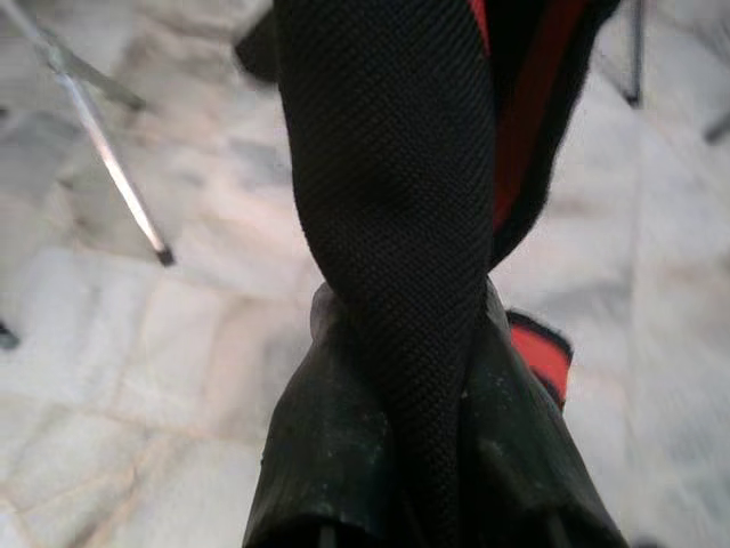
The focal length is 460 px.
Between the surface at (76, 361) and the surface at (61, 161), which is at greater depth? Looking at the surface at (76, 361) and the surface at (61, 161), the one further back is the surface at (61, 161).
Work out how far the surface at (679, 493) is from the camera's viewpoint. Round it. The distance from the camera to the surface at (679, 493) is 66 cm.
Checking: how far is the surface at (448, 250) from my camera right now? Round it. The surface at (448, 250) is at a depth of 6 cm.
Estimate the real-world distance between the surface at (679, 493) and the surface at (170, 442). Round it. The straight-line distance between the surface at (679, 493) and the surface at (170, 442) is 77 cm.
Which one is deeper in the image, the surface at (173, 164) or the surface at (168, 437)? Ranking the surface at (168, 437) and the surface at (173, 164) by depth, the farther comes out as the surface at (173, 164).
The surface at (170, 442) closer than 50 cm to the lens? No.
